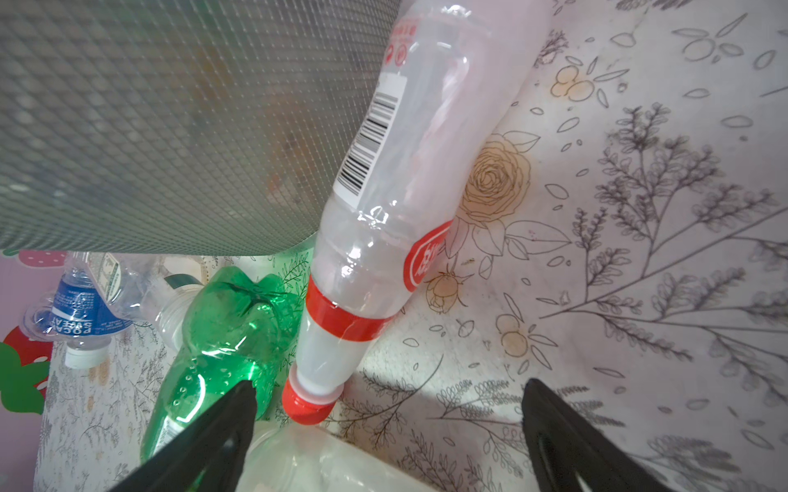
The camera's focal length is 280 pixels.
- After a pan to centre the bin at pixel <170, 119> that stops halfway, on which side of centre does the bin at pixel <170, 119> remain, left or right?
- left
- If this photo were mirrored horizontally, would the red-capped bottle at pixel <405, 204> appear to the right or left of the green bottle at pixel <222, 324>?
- left
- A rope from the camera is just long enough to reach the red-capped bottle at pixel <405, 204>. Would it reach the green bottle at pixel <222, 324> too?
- no
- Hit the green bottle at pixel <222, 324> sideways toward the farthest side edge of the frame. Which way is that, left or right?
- right
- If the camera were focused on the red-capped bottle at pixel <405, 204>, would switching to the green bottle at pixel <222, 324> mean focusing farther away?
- yes
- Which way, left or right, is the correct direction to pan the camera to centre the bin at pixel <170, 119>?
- left
